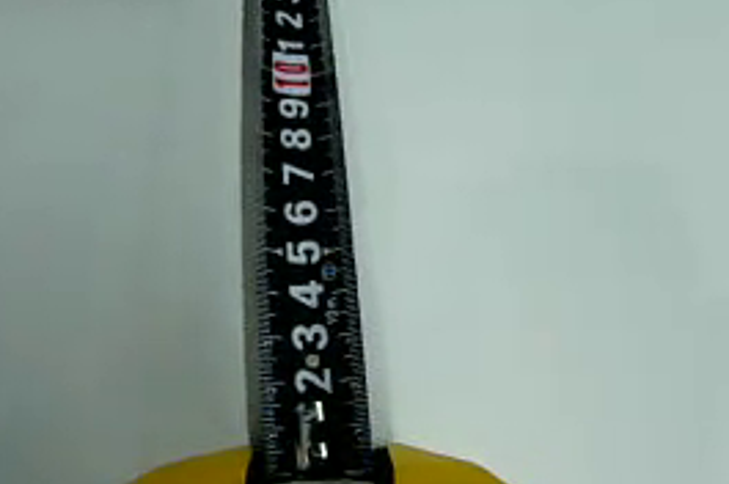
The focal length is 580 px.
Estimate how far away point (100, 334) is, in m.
0.14
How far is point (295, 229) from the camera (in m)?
0.13
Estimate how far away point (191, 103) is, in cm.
16.5
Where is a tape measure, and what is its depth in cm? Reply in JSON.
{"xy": [303, 320], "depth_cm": 12.2}
